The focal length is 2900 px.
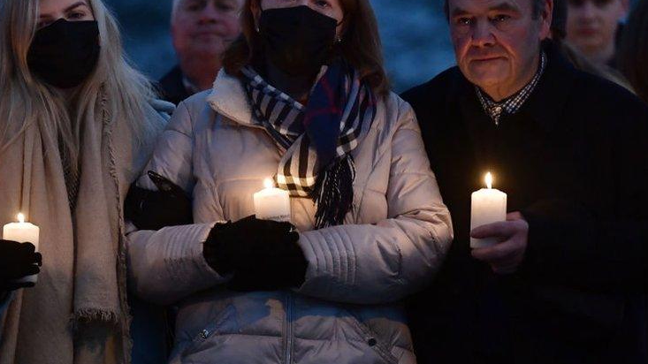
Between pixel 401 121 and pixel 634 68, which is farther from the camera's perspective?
pixel 634 68

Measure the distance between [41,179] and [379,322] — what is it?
53.1 inches

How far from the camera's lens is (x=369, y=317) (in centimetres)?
922

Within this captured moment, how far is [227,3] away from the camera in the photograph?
14.2 meters

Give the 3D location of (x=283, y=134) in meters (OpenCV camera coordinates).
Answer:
(-0.13, -0.15, 9.46)

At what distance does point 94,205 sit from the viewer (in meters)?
9.73

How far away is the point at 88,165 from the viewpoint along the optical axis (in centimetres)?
993

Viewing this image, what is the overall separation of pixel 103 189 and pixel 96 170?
0.26ft

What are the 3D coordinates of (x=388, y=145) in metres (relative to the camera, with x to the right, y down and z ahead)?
(0.21, -0.12, 9.62)

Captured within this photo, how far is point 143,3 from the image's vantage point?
2089 centimetres

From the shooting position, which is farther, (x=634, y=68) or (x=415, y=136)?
(x=634, y=68)

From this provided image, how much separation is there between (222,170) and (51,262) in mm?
684

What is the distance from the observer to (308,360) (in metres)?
8.91

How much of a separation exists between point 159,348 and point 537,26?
1.70m

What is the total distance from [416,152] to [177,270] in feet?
3.49

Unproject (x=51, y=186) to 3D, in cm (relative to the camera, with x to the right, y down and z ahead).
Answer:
(-93, 2, 985)

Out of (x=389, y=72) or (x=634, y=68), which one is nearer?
(x=389, y=72)

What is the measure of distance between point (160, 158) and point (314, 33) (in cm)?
68

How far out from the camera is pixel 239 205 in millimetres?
9335

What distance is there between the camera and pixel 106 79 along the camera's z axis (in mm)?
10272

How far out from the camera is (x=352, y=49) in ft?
33.0
